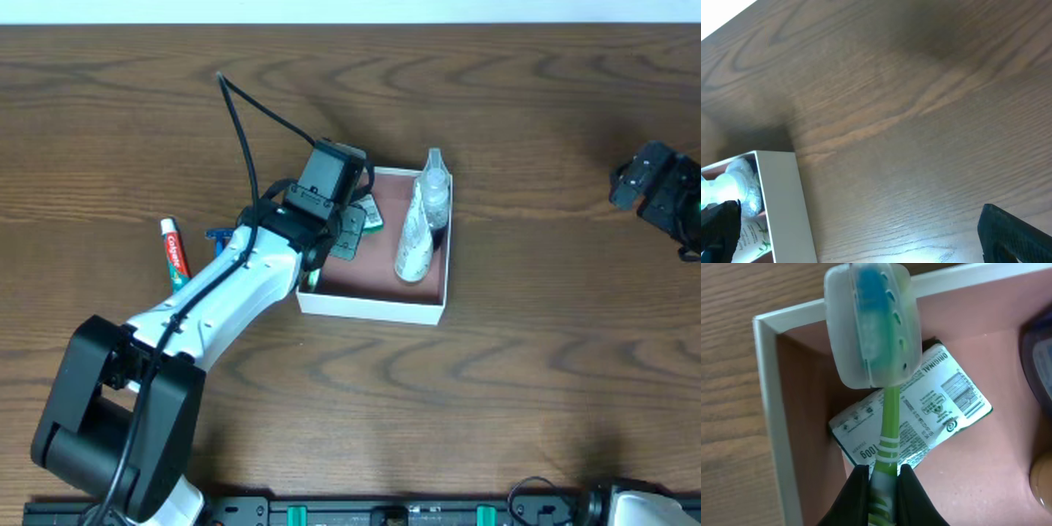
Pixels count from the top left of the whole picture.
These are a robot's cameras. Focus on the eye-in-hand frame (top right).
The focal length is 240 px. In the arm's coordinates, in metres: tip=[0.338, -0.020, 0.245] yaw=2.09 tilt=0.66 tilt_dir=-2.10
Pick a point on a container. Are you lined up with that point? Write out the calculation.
Container: pixel (789, 210)
Where the gripper would land, going straight down: (926, 182)
Error right in the picture: about -0.191 m
Error up in the picture: about -0.042 m
Picture right, in the arm's axes = (cos(yaw), sin(yaw)) = (cos(2.09), sin(2.09)) = (-0.496, 0.868)
Picture up, in the arm's axes = (-sin(yaw), cos(yaw)) = (-0.868, -0.496)
Move = error right * picture right + error up * picture up = -0.191 * (-0.496, 0.868) + (-0.042) * (-0.868, -0.496) = (0.131, -0.145) m
New position = tip + move = (0.338, -0.020) + (0.131, -0.145) = (0.469, -0.165) m
Distance to move = sqrt(0.131^2 + (-0.145)^2) = 0.195 m
Lined up (within 0.02 m)? 0.195 >= 0.02, so no
